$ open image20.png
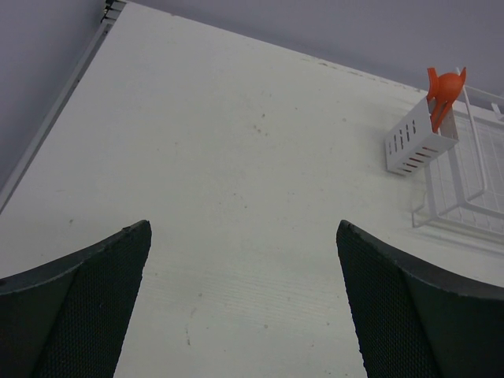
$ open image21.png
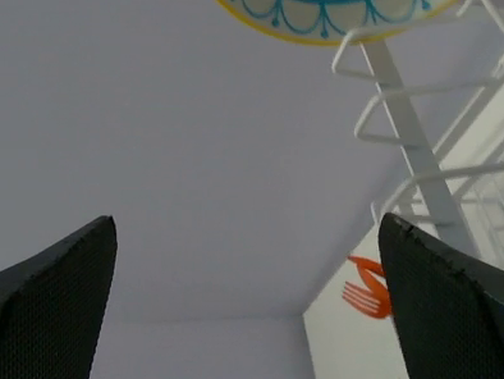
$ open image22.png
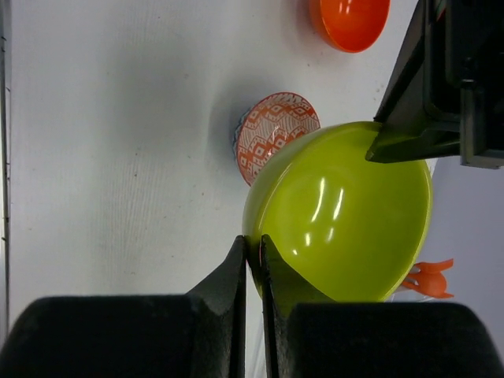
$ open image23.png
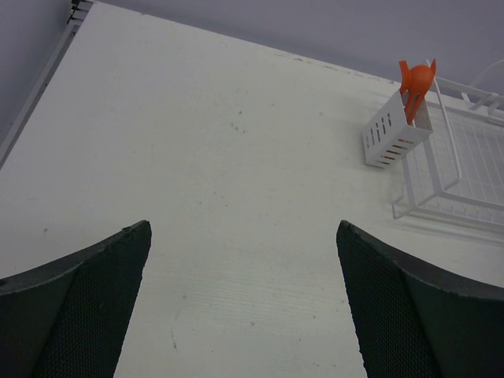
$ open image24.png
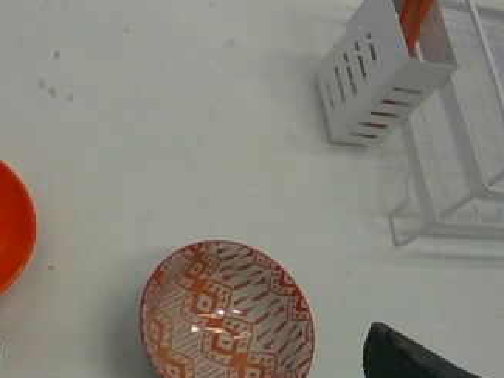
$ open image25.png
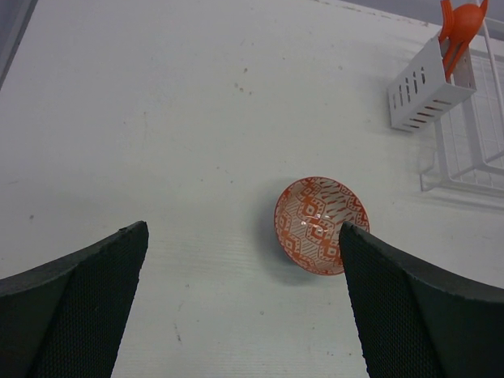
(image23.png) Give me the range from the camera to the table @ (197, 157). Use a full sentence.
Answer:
In camera coordinates, the table @ (197, 157) has a depth of 481 mm.
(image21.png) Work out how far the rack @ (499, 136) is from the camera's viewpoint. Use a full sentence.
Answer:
The scene depth at the rack @ (499, 136) is 487 mm.
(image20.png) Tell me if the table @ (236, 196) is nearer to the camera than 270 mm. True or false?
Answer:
False.
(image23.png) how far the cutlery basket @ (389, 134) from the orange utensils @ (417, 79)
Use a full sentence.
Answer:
The estimated distance from the orange utensils @ (417, 79) to the cutlery basket @ (389, 134) is 94 mm.
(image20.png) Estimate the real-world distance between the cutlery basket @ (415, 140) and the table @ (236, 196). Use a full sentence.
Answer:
The table @ (236, 196) lies at a distance from the cutlery basket @ (415, 140) of about 300 mm.
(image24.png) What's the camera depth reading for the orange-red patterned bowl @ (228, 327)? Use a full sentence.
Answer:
By my estimate, the orange-red patterned bowl @ (228, 327) is 420 mm from the camera.
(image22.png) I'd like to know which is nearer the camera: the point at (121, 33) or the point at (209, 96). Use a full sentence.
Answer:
From the camera's viewpoint, the closer of the point at (121, 33) and the point at (209, 96) is the point at (121, 33).
